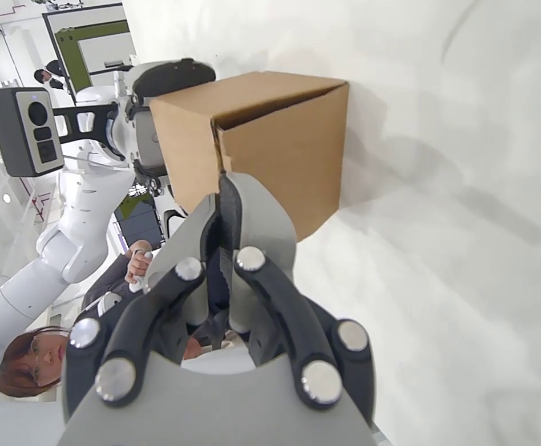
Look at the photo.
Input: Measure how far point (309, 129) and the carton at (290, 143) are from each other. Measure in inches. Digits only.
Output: 0.5
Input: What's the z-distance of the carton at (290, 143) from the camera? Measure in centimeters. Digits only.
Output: 12.9
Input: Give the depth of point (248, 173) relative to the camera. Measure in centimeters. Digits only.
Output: 12.2
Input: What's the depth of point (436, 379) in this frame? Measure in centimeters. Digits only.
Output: 17.4
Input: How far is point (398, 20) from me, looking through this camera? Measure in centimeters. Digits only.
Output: 10.0
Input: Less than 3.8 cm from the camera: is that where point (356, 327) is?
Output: no
